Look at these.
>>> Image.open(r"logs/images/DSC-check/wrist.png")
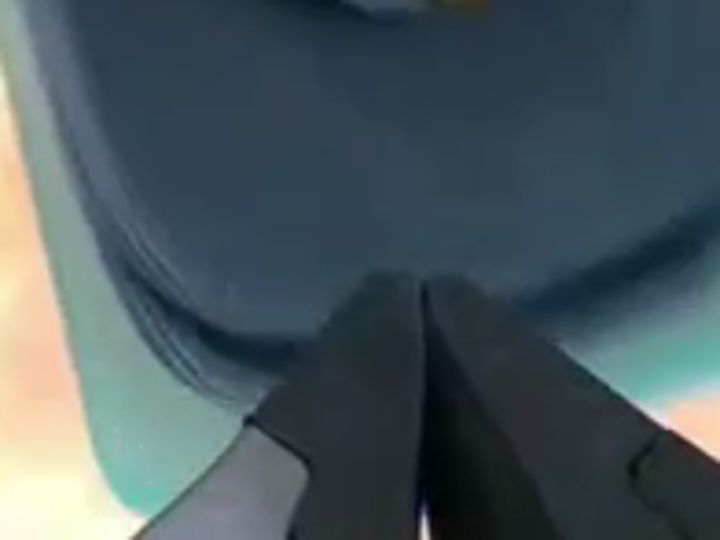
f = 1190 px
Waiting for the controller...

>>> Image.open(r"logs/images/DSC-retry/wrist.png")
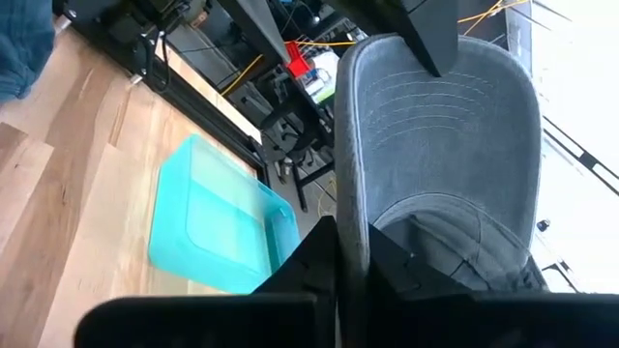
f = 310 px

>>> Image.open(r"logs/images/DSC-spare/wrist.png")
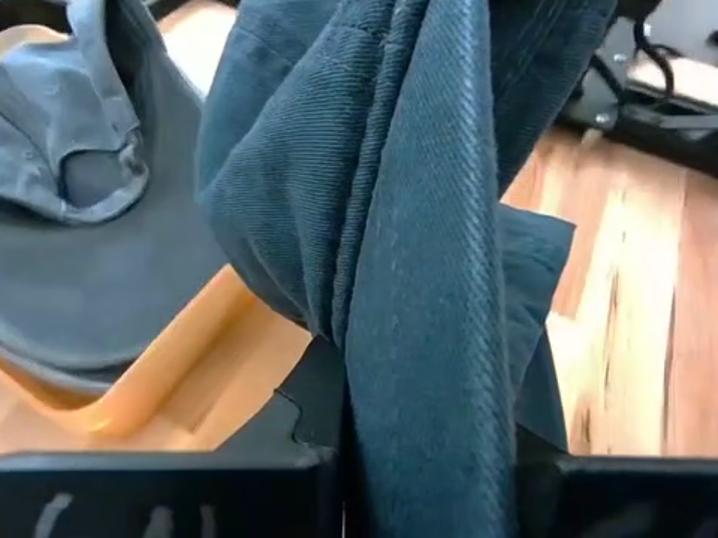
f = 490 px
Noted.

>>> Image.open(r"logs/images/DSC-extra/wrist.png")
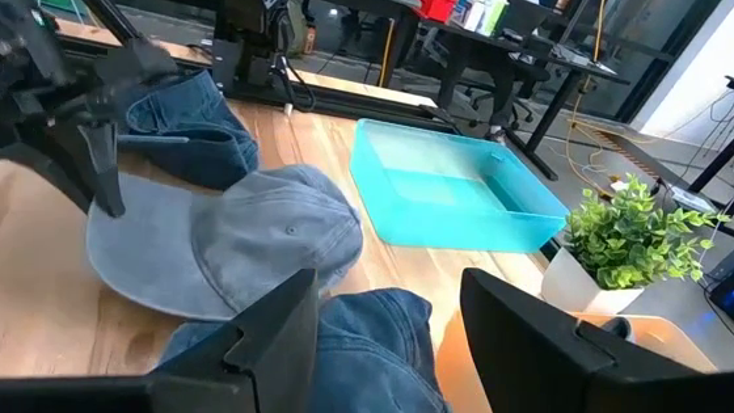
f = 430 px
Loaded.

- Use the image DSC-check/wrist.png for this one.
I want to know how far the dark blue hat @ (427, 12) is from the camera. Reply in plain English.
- The camera is 22.3 centimetres from the dark blue hat @ (427, 12).
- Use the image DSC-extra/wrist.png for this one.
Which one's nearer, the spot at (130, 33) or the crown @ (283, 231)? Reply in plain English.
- The crown @ (283, 231), I think.
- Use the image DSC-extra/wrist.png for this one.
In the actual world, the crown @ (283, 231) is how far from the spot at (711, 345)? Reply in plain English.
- Just about 281.6 centimetres.
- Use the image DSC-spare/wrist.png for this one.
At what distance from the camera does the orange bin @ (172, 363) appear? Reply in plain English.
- The camera is 23.8 centimetres from the orange bin @ (172, 363).
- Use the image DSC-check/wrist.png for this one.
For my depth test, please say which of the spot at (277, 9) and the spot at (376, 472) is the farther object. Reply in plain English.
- The spot at (277, 9) is farther.
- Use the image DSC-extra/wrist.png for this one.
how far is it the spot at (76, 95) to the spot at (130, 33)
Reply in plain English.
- roughly 38.1 centimetres
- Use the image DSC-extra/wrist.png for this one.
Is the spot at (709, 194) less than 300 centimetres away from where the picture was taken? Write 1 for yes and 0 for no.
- 0
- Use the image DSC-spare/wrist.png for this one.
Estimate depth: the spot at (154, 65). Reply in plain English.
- 28.5 centimetres.
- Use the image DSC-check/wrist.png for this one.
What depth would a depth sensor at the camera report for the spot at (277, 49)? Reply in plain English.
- It's roughly 21.2 centimetres from the lens.
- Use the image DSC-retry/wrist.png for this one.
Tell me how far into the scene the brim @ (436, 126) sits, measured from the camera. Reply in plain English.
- The brim @ (436, 126) sits about 15.6 centimetres away.
